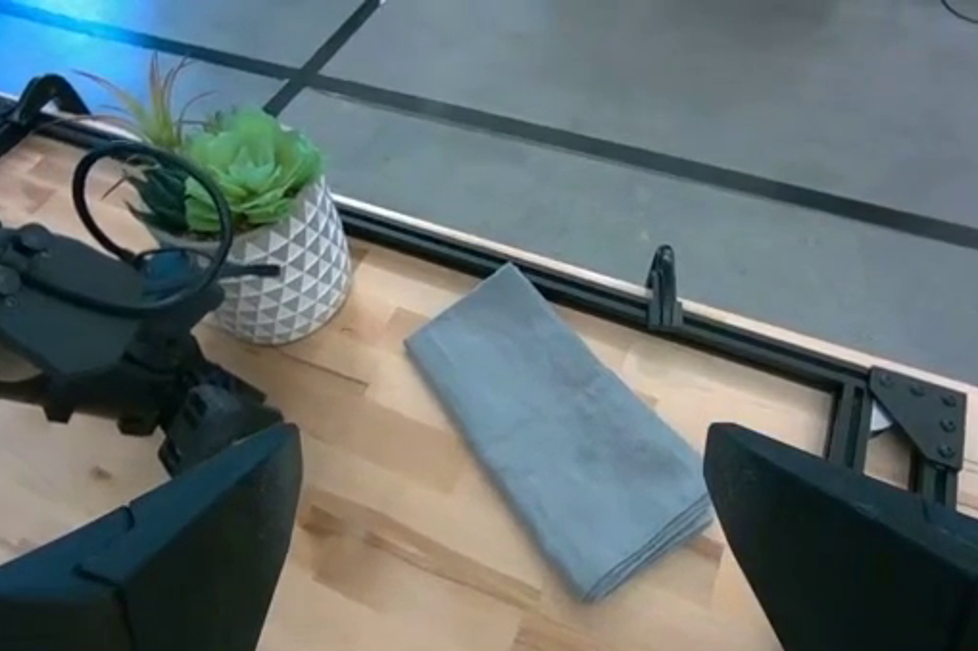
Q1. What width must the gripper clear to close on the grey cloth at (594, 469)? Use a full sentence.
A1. To grasp the grey cloth at (594, 469), the gripper must open about 4.7 inches.

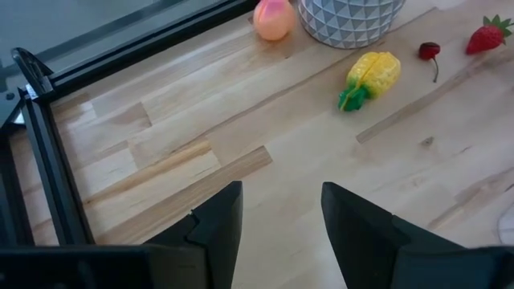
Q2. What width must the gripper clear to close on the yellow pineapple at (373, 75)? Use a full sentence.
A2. To grasp the yellow pineapple at (373, 75), the gripper must open about 1.7 inches.

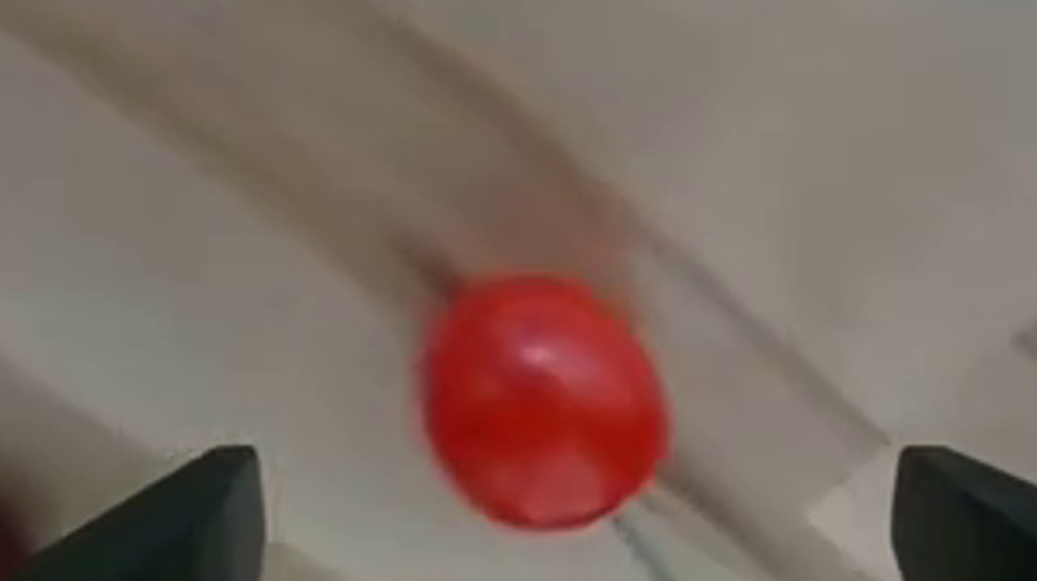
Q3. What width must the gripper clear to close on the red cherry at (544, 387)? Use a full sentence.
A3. To grasp the red cherry at (544, 387), the gripper must open about 1.0 inches.

